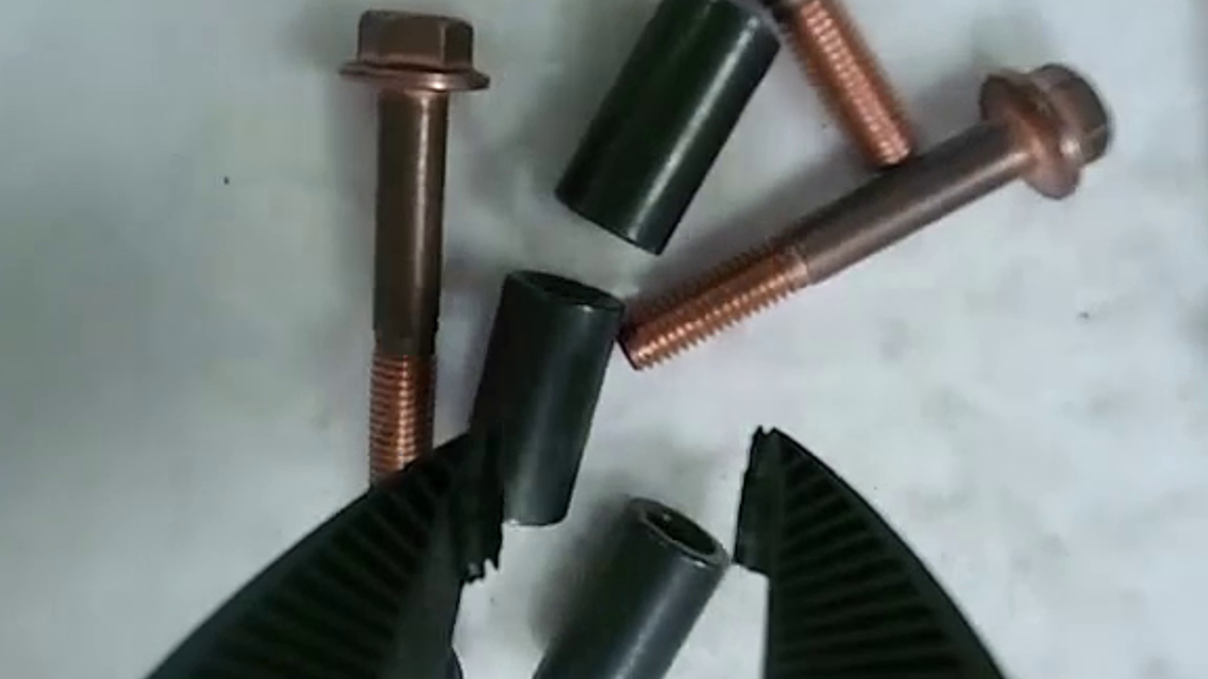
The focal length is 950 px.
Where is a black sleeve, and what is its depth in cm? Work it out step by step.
Position in the image: (633, 621)
Opposite edges: (581, 599), (677, 651)
Span in pixels = √((677 - 581)² + (651 - 599)²) = 109 px
Physical span ≈ 1.6 cm
Distance = focal length · physical span / span in pixels = 950 · 1.6 / 109 = 13.9 cm
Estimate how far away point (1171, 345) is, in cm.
14.6
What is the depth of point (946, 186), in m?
0.130
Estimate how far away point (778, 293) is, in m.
0.134
